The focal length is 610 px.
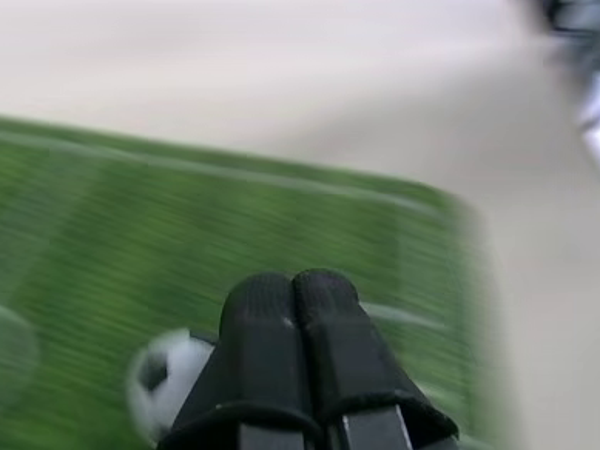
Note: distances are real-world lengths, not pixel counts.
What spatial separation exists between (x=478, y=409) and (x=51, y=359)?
9.2 centimetres

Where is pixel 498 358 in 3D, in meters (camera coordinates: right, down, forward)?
(0.045, 0.031, 0.142)

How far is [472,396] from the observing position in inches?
5.14

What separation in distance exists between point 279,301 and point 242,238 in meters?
0.09

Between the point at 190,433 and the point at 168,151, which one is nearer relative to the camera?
the point at 190,433

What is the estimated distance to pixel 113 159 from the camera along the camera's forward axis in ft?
0.64

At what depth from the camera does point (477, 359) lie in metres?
0.14

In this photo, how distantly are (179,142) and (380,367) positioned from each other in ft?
0.51

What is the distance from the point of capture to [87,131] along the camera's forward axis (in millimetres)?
211

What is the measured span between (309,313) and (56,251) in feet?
0.33

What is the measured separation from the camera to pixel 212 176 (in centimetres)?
19.2

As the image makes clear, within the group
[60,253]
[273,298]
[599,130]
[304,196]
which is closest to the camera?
[273,298]

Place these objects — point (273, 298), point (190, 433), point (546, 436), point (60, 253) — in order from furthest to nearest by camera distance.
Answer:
point (60, 253)
point (546, 436)
point (273, 298)
point (190, 433)

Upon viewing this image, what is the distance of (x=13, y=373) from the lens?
0.12 metres

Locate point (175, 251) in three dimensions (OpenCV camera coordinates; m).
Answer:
(-0.034, 0.007, 0.162)

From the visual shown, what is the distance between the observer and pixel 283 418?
0.205 feet

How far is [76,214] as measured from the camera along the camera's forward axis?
171mm

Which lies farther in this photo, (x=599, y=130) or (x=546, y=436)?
(x=599, y=130)

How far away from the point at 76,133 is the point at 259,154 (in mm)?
65

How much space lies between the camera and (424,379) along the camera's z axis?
0.13 m

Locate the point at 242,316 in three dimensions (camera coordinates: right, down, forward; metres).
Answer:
(-0.008, 0.012, 0.080)

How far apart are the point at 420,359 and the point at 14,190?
0.418 feet

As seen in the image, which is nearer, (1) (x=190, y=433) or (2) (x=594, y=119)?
(1) (x=190, y=433)
